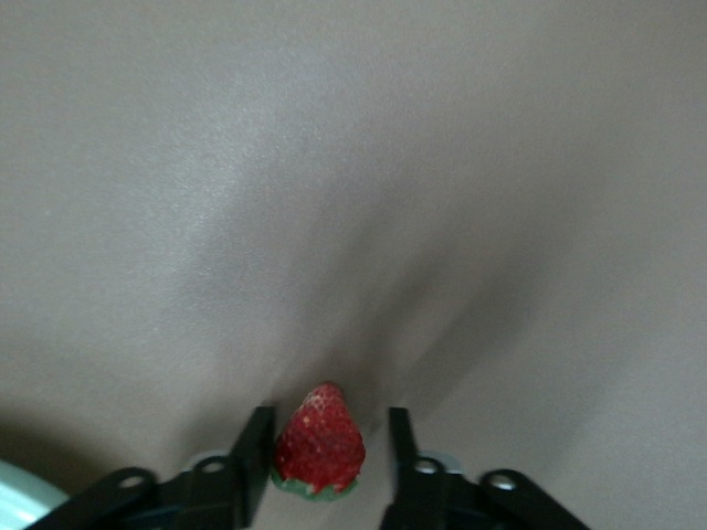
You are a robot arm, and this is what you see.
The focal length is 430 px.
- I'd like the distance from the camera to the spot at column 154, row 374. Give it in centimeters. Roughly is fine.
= 15
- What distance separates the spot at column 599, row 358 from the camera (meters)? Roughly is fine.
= 0.16
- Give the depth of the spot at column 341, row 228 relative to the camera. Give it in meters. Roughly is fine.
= 0.15
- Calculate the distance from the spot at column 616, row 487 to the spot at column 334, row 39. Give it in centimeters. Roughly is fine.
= 20
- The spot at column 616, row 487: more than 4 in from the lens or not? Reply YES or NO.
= YES
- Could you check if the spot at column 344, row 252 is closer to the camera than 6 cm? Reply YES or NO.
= NO
